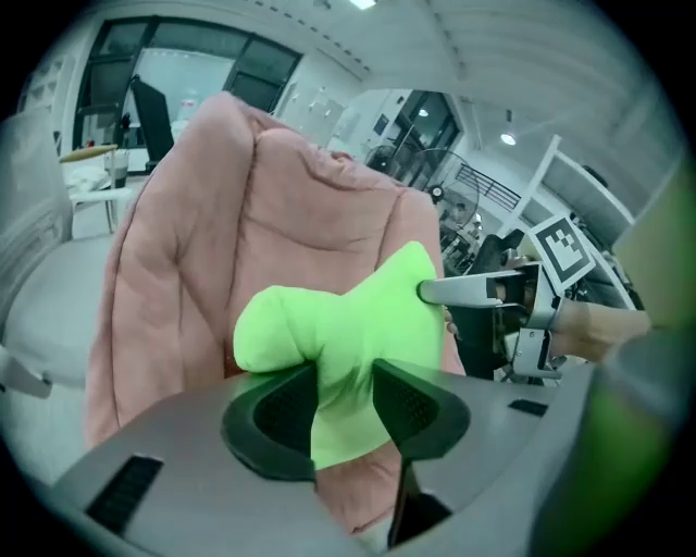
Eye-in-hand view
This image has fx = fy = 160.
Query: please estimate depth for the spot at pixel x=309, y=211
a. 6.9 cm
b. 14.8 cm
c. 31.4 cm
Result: c. 31.4 cm
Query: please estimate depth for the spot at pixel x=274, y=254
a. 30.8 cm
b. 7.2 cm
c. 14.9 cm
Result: a. 30.8 cm
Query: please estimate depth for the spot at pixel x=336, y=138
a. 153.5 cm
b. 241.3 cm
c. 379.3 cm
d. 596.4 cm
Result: b. 241.3 cm
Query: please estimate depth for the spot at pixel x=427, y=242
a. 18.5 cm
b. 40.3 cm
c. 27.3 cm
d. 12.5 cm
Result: b. 40.3 cm
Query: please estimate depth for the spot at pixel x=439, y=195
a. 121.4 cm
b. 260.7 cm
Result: a. 121.4 cm
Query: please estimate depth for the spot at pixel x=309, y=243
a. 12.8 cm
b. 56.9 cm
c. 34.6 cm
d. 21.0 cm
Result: c. 34.6 cm
